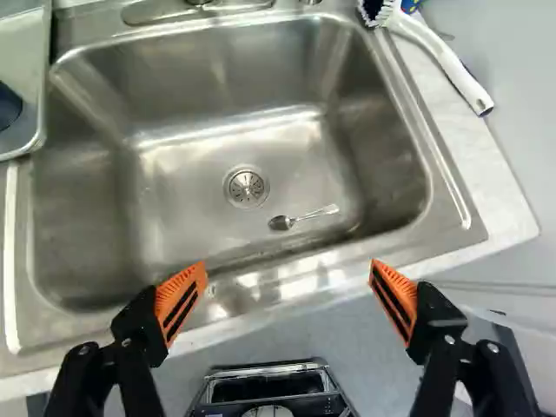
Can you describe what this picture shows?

Two robot grippers with orange fingers are in front of a metal sink that has a spoon lying near its drain, with a white-handled brush on the counter beside it.

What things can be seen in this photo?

Sink, drain, spoon, brush, counter, robot grippers

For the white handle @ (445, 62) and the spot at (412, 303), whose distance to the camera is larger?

The white handle @ (445, 62).

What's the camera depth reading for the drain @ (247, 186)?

Roughly 496 mm.

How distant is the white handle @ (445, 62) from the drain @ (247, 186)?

Roughly 437 mm.

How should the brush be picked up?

Grip it by its white handle

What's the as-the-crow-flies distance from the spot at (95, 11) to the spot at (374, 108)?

Roughly 516 mm.

